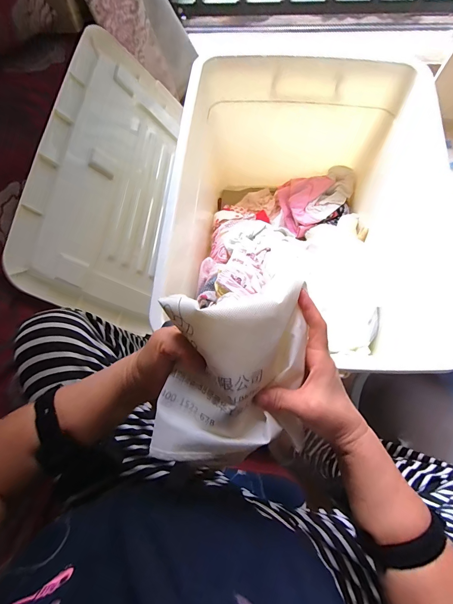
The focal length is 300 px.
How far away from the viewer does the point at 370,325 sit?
683 mm

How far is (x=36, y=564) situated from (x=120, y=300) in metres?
0.54

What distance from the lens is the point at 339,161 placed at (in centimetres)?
90.2

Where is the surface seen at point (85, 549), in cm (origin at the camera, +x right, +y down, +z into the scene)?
(-10.7, 18.8, 23.1)

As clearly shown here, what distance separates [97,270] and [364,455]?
1.954 ft

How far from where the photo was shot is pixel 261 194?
3.246 feet

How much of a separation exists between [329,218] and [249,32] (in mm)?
761

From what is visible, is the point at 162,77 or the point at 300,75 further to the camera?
the point at 162,77

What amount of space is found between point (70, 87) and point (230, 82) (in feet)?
1.14

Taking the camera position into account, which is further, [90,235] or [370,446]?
[90,235]

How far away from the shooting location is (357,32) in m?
1.08

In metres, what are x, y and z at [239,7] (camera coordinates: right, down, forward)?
(0.040, -0.916, 0.949)

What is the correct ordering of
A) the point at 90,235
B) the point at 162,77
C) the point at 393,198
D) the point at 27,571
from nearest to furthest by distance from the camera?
the point at 27,571
the point at 90,235
the point at 393,198
the point at 162,77

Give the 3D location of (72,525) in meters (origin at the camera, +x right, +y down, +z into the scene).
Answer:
(-0.130, 0.189, 0.257)

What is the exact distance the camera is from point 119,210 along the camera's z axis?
0.71 metres

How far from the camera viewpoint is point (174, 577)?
219mm

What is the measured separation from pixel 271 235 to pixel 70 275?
0.47 m

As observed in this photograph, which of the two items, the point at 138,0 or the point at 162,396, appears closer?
the point at 162,396

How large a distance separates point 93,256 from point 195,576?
589 mm

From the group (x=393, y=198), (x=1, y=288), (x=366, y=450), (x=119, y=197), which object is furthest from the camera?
(x=393, y=198)

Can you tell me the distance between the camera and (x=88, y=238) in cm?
64.5

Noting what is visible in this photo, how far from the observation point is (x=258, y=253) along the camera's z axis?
0.69 meters

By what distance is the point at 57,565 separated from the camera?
220 mm
